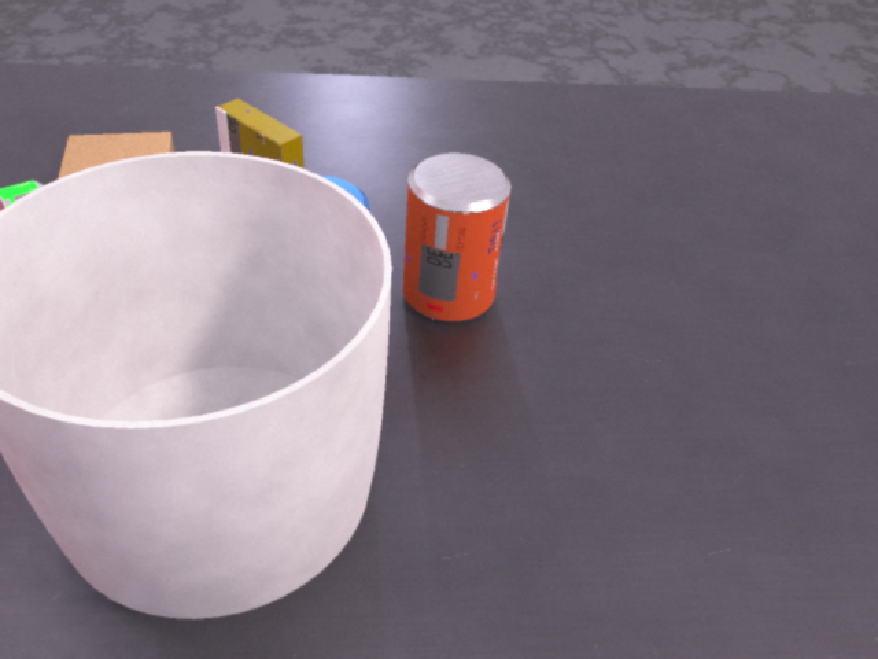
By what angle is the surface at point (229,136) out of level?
Approximately 90 degrees.
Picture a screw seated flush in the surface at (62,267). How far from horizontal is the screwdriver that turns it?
Approximately 1 degree.
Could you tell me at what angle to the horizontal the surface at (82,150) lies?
Approximately 0 degrees.
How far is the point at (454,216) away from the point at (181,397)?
Approximately 223 mm.
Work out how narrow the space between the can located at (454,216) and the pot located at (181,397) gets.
Approximately 99 mm.
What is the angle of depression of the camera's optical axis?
Approximately 43 degrees.
